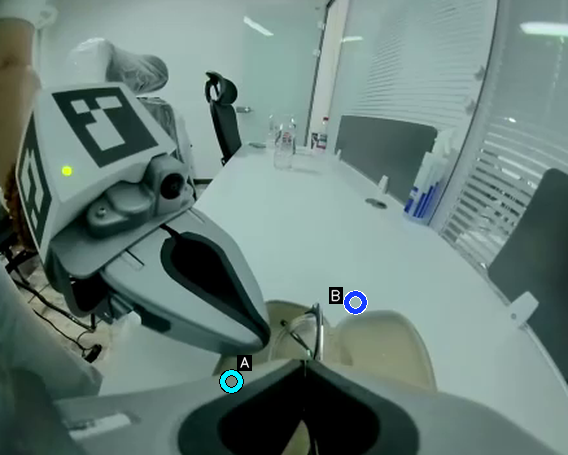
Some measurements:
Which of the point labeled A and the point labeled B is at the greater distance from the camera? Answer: the point labeled B
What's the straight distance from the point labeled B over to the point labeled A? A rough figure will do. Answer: approx. 20 centimeters
